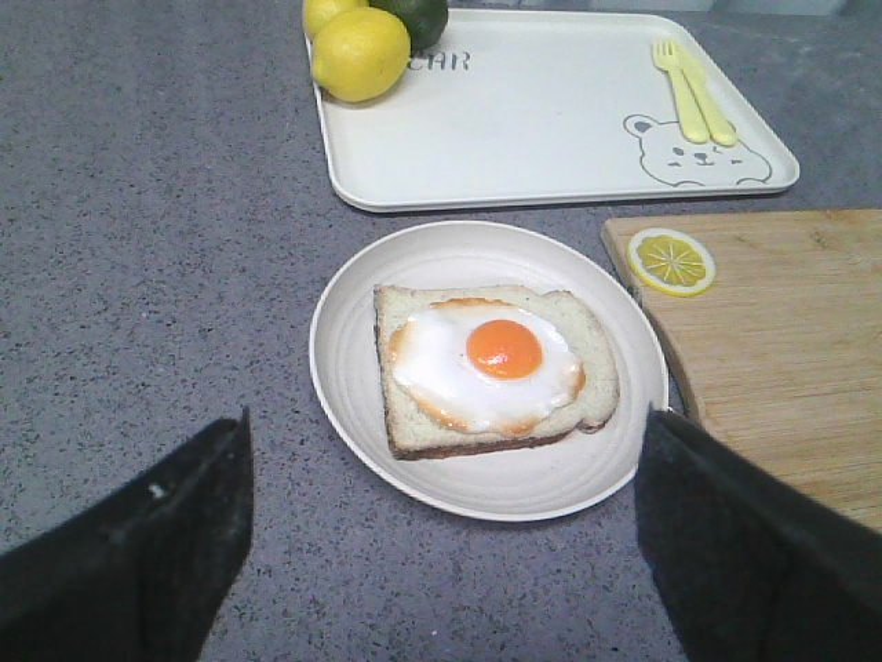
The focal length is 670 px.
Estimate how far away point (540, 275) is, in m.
0.432
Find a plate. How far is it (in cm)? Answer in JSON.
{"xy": [346, 346], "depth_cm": 38.5}
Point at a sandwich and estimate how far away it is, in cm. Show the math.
Position in the image: (496, 364)
Endpoints: (381, 372), (615, 372)
Size in the image = 615 - 381 = 234 px
Real size ≈ 13.3 cm
Distance from the camera = focal length * real size / size in the image = 670 * 13.3 / 234 = 38.1 cm
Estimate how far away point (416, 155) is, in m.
0.510
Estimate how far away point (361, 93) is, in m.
0.519
